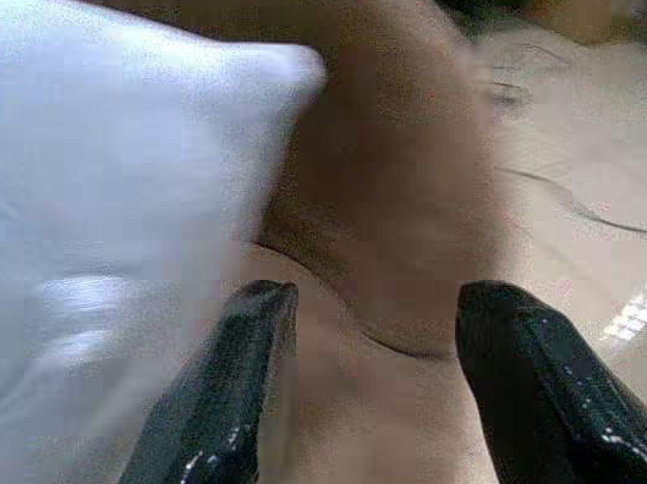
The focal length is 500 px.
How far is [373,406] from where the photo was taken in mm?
502

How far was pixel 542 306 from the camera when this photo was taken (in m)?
0.08

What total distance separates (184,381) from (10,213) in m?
0.14

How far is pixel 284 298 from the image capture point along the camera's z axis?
0.271 feet

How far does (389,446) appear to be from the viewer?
479 mm

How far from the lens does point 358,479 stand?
17.74 inches

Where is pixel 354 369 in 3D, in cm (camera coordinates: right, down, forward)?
(3.3, 13.8, 52.8)

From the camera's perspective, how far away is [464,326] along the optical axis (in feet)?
0.32

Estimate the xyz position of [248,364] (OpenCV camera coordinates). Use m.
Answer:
(-0.010, 0.017, 0.067)

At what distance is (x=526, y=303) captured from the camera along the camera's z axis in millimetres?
79

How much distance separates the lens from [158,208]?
0.617ft

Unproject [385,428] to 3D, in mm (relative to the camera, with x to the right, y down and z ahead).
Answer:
(62, 187, 490)

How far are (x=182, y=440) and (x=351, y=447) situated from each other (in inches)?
17.52

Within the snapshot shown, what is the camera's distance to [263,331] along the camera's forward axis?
0.07m
